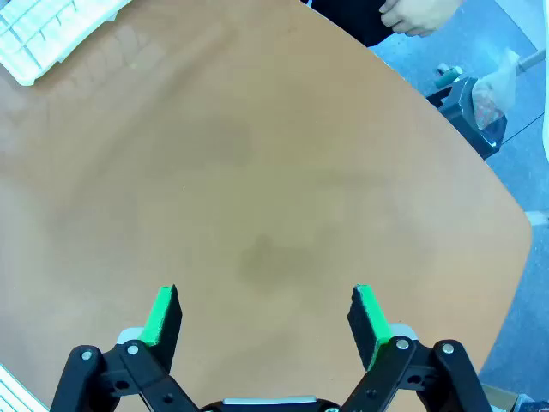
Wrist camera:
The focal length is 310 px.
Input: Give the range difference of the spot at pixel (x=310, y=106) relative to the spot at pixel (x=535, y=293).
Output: -1002 mm
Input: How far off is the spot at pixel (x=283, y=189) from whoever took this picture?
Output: 322 mm
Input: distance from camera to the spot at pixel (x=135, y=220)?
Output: 290 mm
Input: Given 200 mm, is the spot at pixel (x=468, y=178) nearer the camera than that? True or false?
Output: false
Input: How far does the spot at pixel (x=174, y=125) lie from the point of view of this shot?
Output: 307 mm
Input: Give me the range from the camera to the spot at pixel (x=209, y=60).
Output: 322 mm
